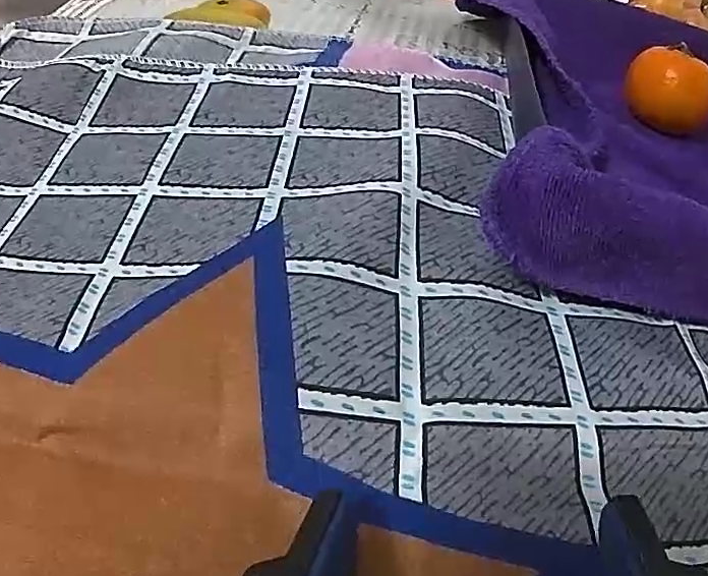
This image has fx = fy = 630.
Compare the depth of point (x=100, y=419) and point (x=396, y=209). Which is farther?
point (x=396, y=209)

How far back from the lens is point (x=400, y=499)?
4.9 inches

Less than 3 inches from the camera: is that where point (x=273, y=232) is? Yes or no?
no

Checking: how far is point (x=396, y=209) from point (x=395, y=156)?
1.2 inches

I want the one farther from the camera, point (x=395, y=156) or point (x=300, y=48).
point (x=300, y=48)

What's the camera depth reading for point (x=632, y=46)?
11.6 inches

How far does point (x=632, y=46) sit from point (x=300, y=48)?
6.8 inches

